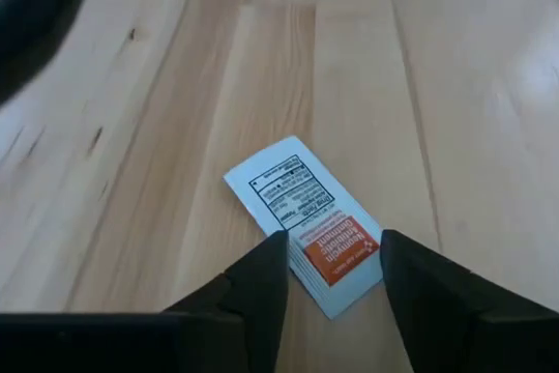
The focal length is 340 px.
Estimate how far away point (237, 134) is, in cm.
13.5
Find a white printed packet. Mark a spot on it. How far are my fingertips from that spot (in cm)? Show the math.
Where the fingertips would meet: pixel (337, 248), depth ≈ 11.0 cm
White printed packet: pixel (296, 200), depth ≈ 11.7 cm
Ahead = object depth - fingertip depth = 11.7 - 11.0 = 0.7 cm
Right of the fingertips ≈ -1.4 cm
Down from the fingertips ≈ -1.5 cm
Straight-line distance = sqrt(ahead^2 + right^2 + down^2) = sqrt(0.7^2 + (-1.4)^2 + (-1.5)^2) = 2.2 cm
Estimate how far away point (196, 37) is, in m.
0.169
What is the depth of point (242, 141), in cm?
13.3
